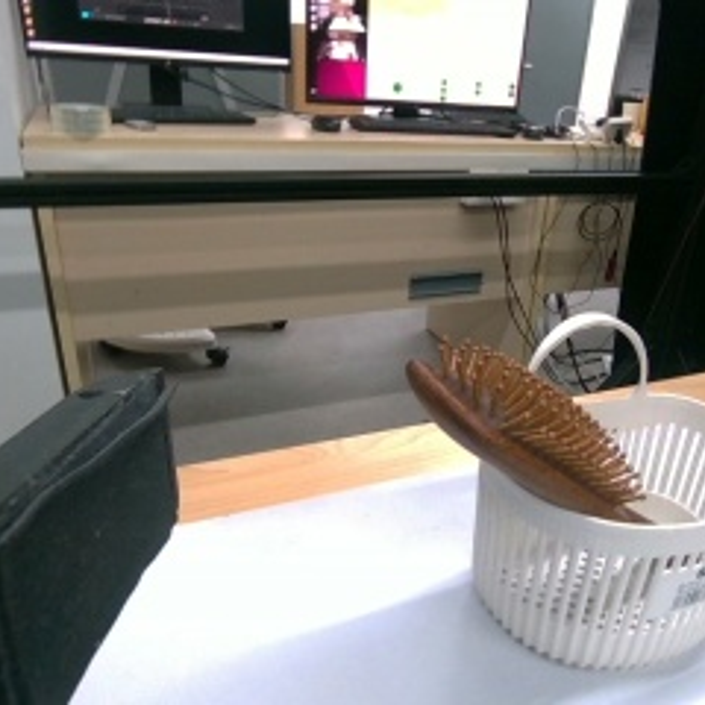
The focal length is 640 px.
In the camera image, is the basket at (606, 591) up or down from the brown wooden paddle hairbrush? down
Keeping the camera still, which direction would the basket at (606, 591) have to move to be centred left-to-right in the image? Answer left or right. left
